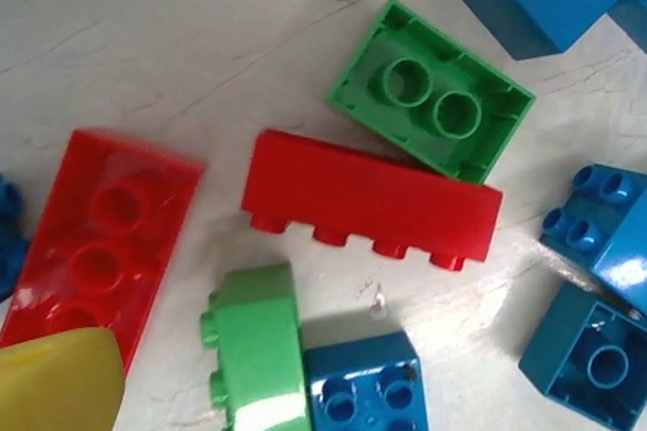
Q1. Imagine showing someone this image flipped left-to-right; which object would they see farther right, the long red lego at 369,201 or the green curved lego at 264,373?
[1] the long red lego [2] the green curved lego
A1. [2] the green curved lego

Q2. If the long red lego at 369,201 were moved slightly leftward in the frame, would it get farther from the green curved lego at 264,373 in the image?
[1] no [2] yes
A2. [1] no

